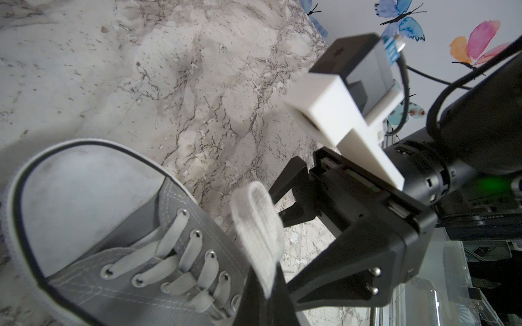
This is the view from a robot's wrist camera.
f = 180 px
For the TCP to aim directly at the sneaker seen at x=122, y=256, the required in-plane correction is 8 cm to the left and 0 cm up.
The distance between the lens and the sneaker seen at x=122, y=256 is 10 cm.
